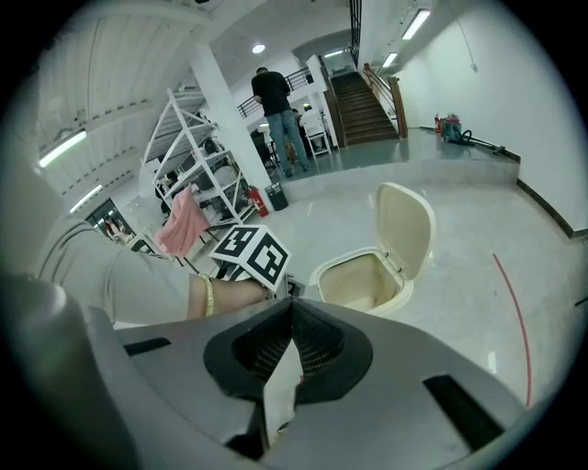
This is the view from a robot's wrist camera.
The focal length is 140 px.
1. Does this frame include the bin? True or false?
true
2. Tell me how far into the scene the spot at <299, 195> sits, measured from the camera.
about 1.86 m
